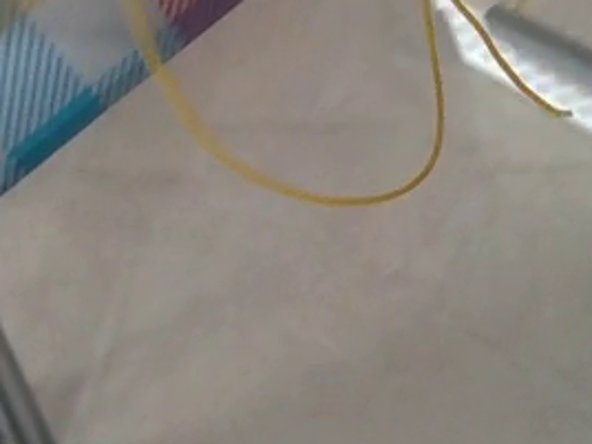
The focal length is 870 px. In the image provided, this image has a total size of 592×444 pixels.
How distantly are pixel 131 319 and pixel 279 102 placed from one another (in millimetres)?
181

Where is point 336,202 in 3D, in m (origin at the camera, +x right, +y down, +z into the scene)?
(0.024, -0.012, 0.537)

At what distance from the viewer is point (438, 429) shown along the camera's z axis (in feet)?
1.424

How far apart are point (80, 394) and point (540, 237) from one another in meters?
0.286

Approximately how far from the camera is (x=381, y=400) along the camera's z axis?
17.86 inches

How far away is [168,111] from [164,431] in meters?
0.254

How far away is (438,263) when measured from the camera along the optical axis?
0.487 m

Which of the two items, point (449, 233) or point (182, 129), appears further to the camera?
point (182, 129)

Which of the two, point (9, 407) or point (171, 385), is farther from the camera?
point (9, 407)

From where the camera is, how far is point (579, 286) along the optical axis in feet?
1.477

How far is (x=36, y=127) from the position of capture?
0.711 meters

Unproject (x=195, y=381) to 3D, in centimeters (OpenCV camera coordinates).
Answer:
(-5.9, 9.3, 50.2)

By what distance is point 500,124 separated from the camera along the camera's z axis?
524 mm

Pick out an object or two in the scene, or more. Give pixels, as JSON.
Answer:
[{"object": "white basket", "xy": [573, 32]}, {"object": "yellow cable", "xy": [356, 199]}]

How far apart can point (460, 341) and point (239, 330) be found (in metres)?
0.130

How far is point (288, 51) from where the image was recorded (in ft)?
2.065

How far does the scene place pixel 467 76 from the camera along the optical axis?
1.819 ft

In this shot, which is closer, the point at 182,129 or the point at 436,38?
the point at 436,38
